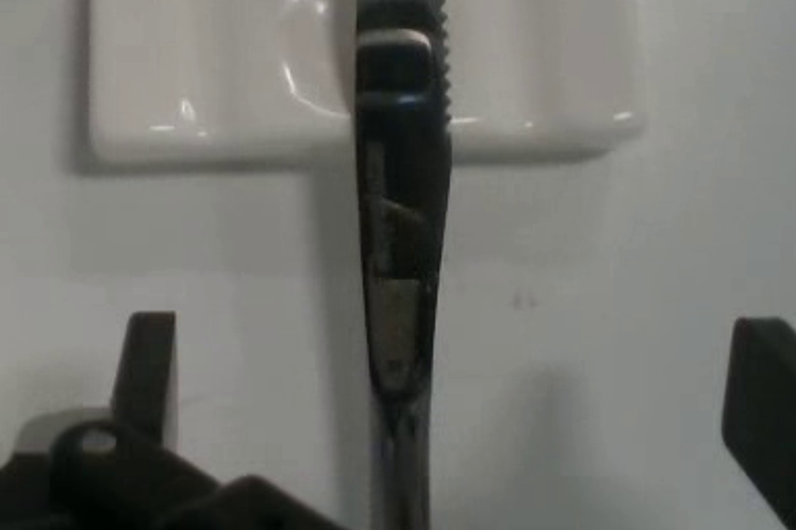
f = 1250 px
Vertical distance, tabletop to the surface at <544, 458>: 0.0 cm
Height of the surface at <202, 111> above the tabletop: 1.5 cm
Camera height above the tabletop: 24.7 cm
